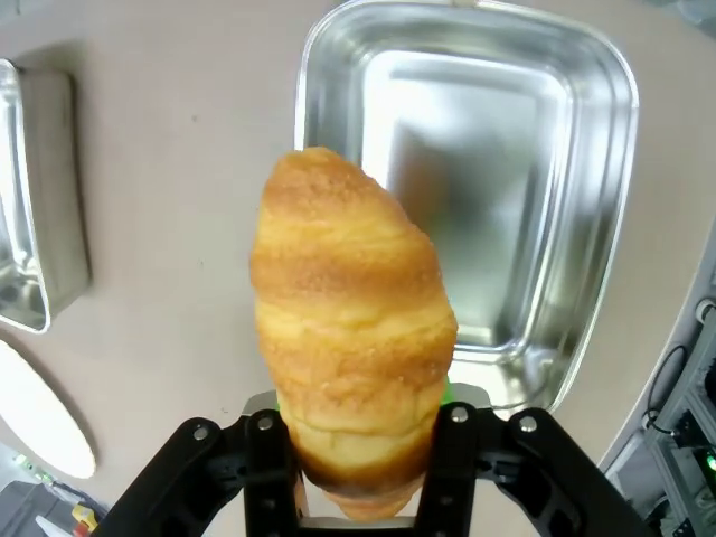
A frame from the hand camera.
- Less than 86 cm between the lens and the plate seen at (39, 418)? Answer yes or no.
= Yes.
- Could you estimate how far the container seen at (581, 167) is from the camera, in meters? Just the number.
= 0.166
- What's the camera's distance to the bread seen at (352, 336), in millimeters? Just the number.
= 90
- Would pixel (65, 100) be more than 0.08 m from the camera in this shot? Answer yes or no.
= Yes.
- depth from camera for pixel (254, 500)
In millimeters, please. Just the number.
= 75
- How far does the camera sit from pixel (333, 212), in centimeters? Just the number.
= 9.2
